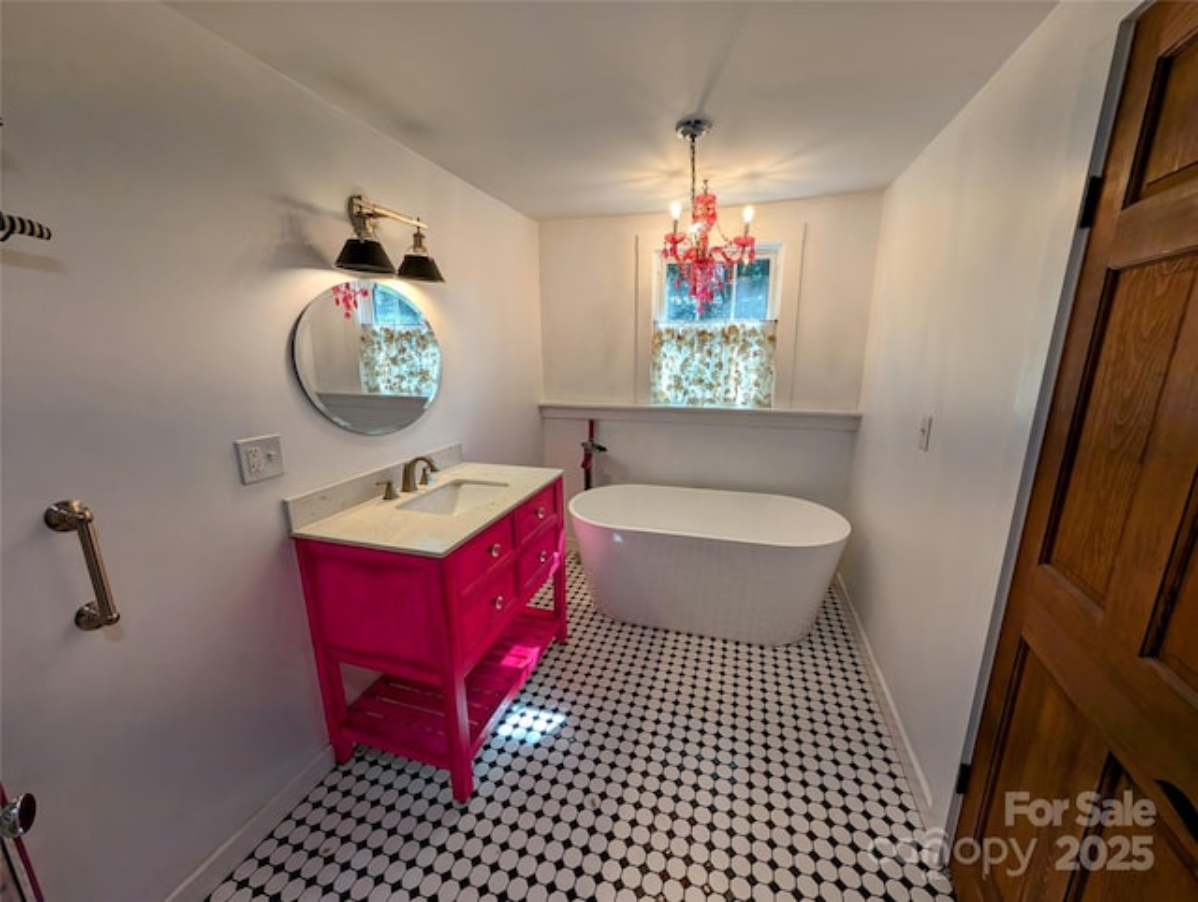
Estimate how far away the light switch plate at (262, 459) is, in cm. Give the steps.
Opposite edges: (237, 463), (283, 454)
Actual size ≈ 13.6 cm
Apparent size = √((283 - 237)² + (463 - 454)²) = 47 px
Focal length ≈ 450 px
Distance = focal length × actual size / apparent size = 450 × 13.6 / 47 = 130.2 cm
